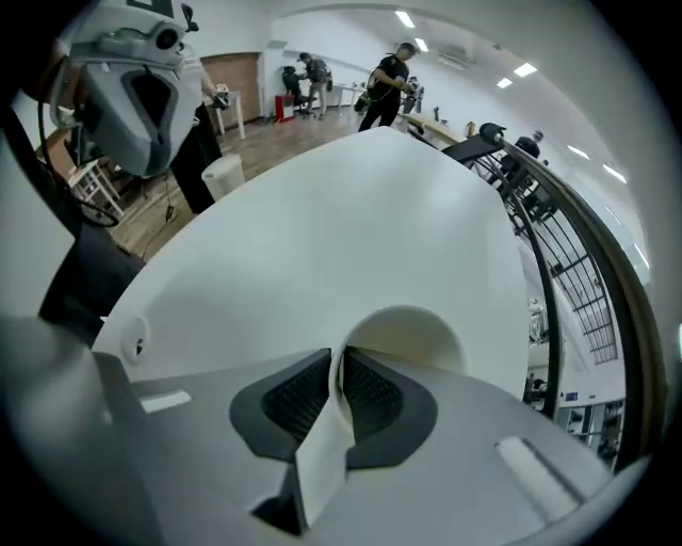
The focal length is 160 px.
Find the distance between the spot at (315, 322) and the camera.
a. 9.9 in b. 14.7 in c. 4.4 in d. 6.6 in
d.
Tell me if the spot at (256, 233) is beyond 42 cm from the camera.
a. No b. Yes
a.
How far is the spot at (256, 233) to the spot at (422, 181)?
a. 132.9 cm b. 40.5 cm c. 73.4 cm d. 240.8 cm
b.
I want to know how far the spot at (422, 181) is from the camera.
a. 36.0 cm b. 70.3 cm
a.
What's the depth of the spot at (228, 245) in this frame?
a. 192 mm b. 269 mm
a.
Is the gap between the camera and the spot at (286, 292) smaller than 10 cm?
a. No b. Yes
a.
